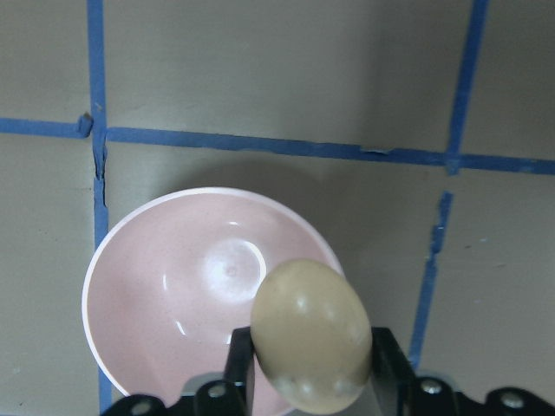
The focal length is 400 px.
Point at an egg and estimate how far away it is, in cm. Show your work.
Location: (310, 335)
Edges: (251, 336), (370, 336)
Apparent size = 370 − 251 = 119 px
Real size ≈ 4.3 cm
Distance from the camera = focal length × real size / apparent size = 400 × 4.3 / 119 = 14.5 cm
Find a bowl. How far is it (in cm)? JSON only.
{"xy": [176, 273], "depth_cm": 29.1}
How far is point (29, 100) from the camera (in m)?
0.274
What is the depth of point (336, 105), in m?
0.274
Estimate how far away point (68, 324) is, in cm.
31.5
